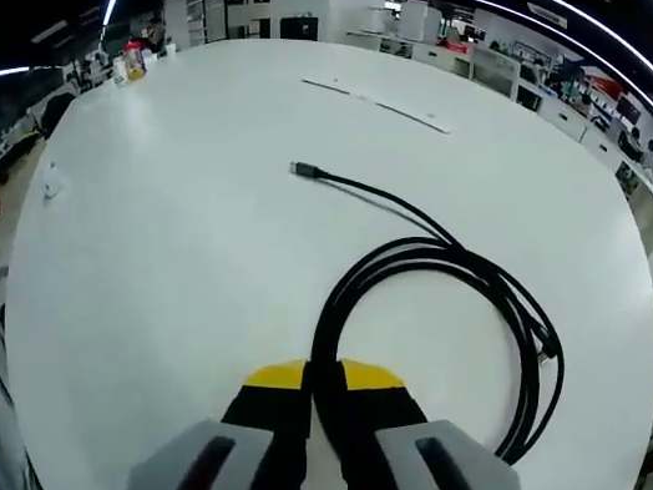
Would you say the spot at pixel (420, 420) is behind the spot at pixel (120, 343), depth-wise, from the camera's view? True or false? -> False
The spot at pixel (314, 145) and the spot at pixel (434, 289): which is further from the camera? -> The spot at pixel (314, 145)
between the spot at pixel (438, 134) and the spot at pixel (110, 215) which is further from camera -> The spot at pixel (438, 134)
